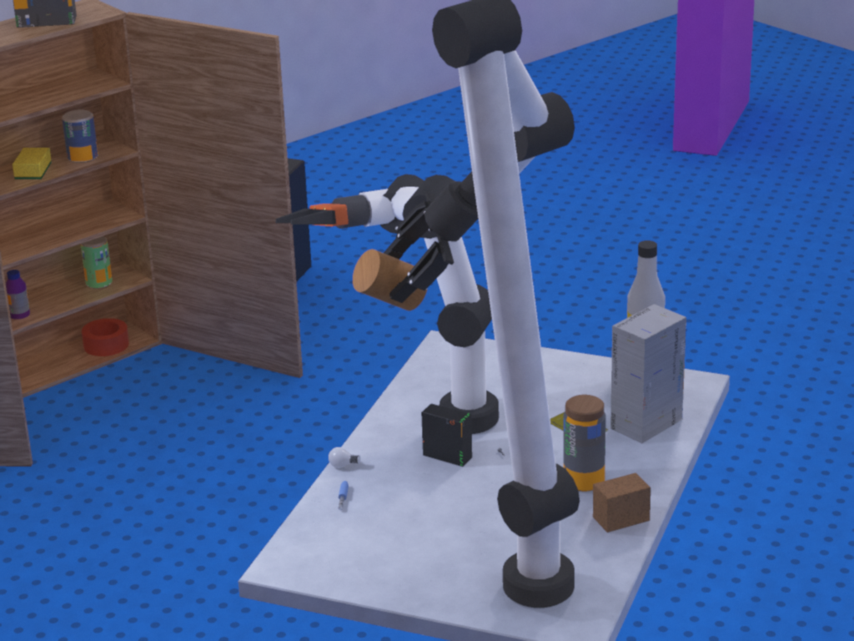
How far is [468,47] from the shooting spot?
7.282ft

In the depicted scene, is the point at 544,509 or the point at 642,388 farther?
the point at 642,388

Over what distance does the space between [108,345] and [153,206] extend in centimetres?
38.1

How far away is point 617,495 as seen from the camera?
2.63 meters

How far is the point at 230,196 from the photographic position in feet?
14.62

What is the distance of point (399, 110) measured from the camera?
6159 millimetres

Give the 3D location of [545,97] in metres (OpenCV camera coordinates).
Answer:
(0.155, -0.291, 2.433)

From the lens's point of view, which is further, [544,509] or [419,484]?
[419,484]

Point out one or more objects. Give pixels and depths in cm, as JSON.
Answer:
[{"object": "box", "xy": [621, 502], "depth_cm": 264.1}]

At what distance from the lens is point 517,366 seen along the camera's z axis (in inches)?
93.77

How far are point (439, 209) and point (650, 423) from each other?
1.876 feet

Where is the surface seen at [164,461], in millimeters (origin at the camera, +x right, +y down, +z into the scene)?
(-602, 324, 4286)

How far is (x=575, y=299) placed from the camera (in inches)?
194.29

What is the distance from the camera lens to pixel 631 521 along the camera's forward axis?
2.66 meters

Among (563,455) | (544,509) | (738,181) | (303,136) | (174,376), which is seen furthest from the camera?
(303,136)

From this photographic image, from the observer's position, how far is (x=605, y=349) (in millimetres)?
4690

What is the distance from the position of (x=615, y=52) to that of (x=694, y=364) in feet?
7.35

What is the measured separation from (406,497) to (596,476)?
11.07 inches
